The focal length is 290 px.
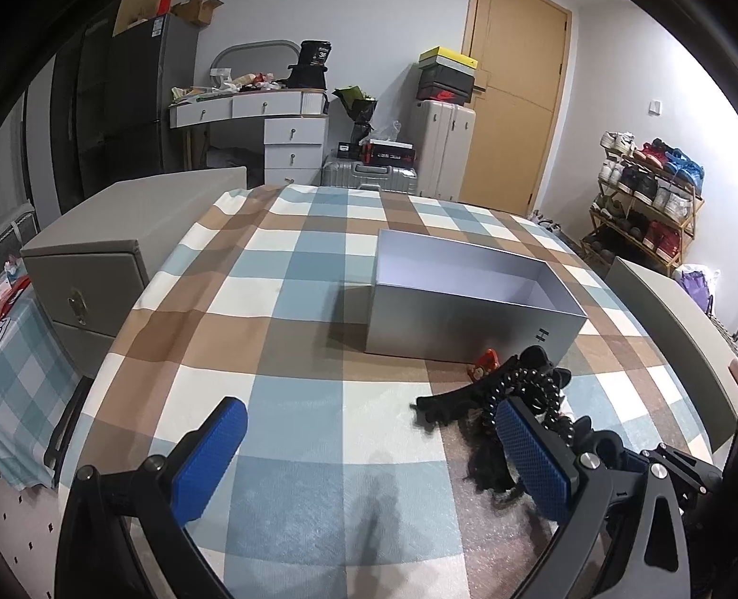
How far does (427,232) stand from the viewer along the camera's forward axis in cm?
44.1

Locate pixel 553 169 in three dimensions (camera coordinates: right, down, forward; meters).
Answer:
(1.542, -1.127, 1.924)

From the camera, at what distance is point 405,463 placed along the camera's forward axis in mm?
155

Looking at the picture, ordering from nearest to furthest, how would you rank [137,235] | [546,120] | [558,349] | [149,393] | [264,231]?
[149,393]
[558,349]
[137,235]
[264,231]
[546,120]

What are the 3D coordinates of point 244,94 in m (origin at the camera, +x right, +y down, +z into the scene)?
(-0.673, -1.133, 1.199)

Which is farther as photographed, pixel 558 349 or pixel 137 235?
pixel 137 235

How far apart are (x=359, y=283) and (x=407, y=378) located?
12.6cm

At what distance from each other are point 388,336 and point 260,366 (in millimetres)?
97

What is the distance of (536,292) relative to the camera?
278mm

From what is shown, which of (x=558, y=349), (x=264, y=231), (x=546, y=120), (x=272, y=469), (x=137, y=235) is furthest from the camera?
(x=546, y=120)

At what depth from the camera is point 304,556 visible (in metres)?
0.102

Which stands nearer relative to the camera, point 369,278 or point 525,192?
point 369,278

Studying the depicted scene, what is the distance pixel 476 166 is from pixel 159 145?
2.215 meters

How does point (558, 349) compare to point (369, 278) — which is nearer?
point (558, 349)

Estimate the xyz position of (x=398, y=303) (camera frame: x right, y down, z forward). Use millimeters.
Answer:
(20, 2, 195)

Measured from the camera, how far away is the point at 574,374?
227 millimetres

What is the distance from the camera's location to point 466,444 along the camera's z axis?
6.59 inches

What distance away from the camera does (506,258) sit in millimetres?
271

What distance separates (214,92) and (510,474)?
1.921 meters

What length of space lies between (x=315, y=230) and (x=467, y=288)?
222mm

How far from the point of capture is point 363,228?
42.3 cm

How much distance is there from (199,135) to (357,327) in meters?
2.108

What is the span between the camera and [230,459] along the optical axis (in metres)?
0.084
